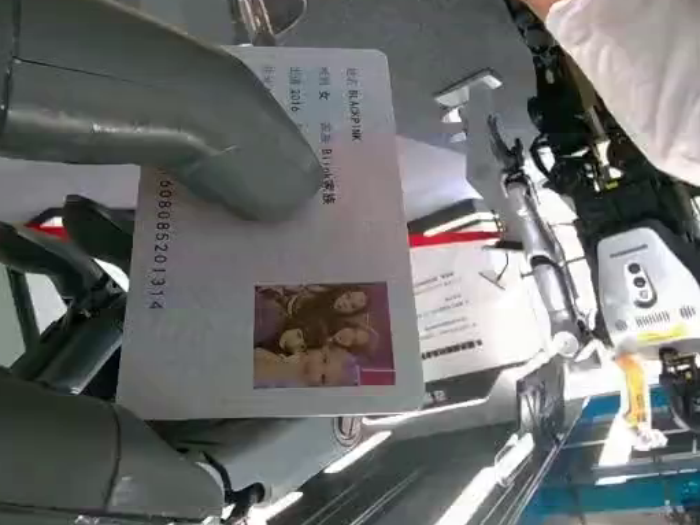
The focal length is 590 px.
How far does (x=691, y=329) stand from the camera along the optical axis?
69.16 inches

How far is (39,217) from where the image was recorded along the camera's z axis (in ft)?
10.38

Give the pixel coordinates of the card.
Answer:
(276, 229)

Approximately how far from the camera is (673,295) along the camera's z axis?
1766mm

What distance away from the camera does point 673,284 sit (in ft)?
5.79
